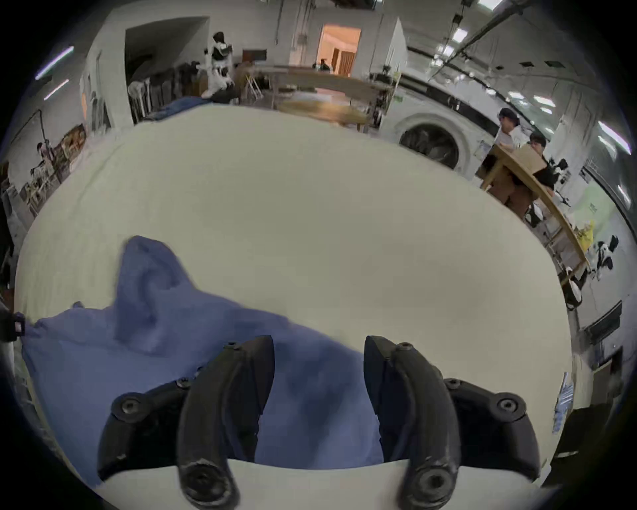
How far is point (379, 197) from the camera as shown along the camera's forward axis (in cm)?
28.4

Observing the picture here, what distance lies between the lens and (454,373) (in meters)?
0.136

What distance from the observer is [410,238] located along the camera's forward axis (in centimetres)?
23.7

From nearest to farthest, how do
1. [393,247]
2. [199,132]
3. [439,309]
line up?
[439,309] < [393,247] < [199,132]

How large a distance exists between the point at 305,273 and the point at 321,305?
3.6cm

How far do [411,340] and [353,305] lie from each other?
0.223 ft

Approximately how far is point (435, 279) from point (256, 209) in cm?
23.9

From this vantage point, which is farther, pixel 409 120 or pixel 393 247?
pixel 409 120

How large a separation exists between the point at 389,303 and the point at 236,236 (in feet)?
0.578

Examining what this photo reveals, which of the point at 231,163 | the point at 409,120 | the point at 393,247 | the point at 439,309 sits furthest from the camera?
the point at 409,120

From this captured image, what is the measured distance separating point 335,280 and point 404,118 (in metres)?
0.994

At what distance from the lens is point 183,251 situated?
0.566 ft

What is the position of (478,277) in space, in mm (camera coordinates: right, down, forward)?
(245, 34, 219)

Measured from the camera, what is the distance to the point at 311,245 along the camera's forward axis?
0.203 metres

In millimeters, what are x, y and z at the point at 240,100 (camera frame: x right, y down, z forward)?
(-1404, -2795, 2459)

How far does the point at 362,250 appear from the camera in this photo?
0.210 metres

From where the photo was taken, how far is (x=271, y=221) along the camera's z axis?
21.6 centimetres

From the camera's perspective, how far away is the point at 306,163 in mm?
314

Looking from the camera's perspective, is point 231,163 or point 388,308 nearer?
point 388,308

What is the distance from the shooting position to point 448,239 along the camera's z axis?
254 mm

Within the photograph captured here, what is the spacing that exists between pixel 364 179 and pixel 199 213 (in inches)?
10.59

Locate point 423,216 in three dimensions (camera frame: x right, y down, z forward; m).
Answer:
(0.174, -0.064, 0.277)

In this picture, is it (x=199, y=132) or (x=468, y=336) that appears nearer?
(x=468, y=336)
